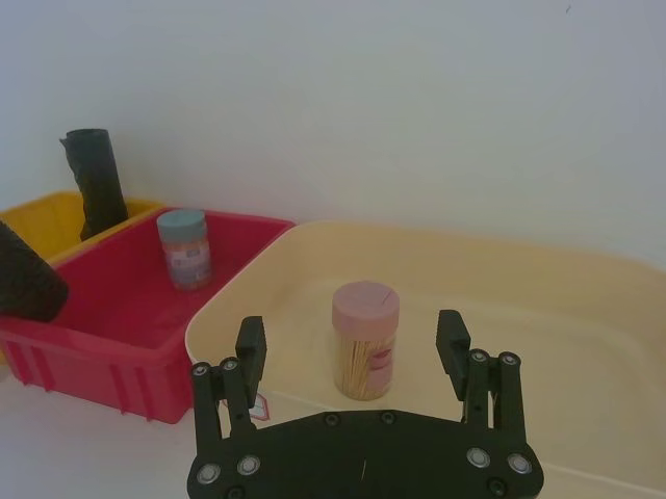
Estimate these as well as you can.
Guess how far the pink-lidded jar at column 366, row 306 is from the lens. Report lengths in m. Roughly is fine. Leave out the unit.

0.30

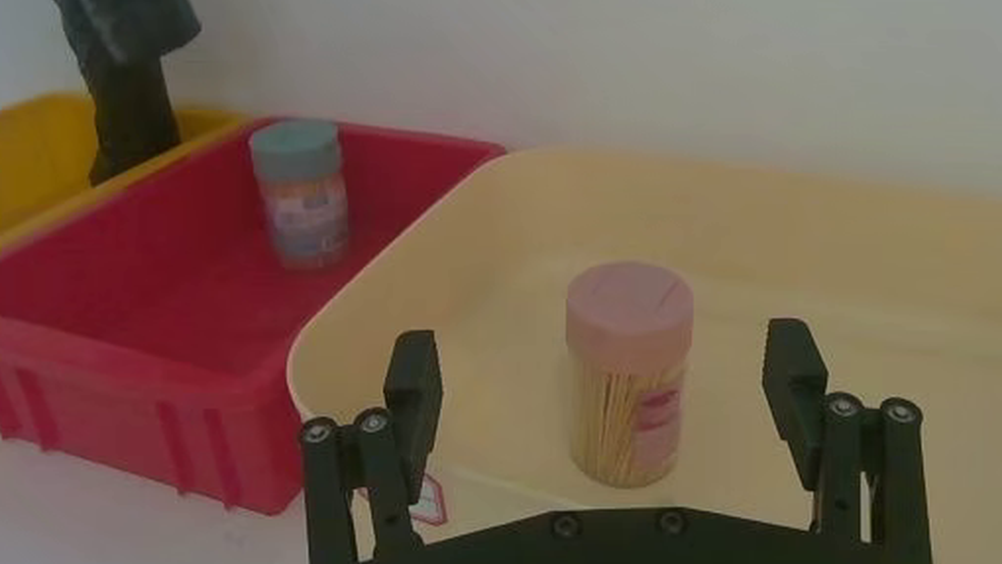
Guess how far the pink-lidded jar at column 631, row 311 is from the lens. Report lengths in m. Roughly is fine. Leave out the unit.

0.29

